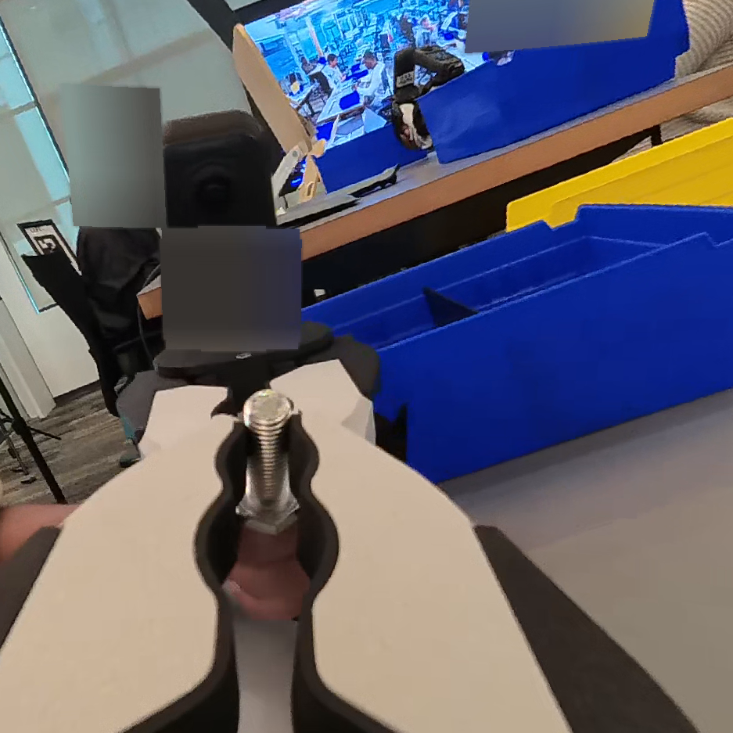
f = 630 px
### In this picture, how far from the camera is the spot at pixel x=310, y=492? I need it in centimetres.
10.0 cm from the camera.

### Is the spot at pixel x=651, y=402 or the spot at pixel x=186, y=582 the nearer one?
Should be the spot at pixel x=186, y=582.

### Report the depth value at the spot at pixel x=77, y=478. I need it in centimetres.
Roughly 308.6 cm from the viewpoint.

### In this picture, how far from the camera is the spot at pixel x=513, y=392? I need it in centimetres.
39.9 cm, roughly.

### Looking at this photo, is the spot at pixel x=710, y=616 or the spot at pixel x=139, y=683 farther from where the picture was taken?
The spot at pixel x=710, y=616 is farther.

